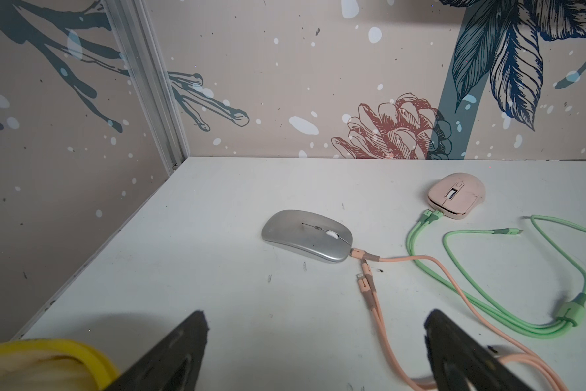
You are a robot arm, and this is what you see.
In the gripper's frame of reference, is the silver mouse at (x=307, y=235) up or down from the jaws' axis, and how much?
Shift 0.068 m down.
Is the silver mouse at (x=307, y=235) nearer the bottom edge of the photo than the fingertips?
No.
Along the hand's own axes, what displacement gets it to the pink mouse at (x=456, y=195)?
The gripper should go 0.199 m right, 0.055 m down and 0.216 m forward.
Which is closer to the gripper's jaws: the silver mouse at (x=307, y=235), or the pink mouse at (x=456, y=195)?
Go with the silver mouse.
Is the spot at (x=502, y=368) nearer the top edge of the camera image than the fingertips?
No.
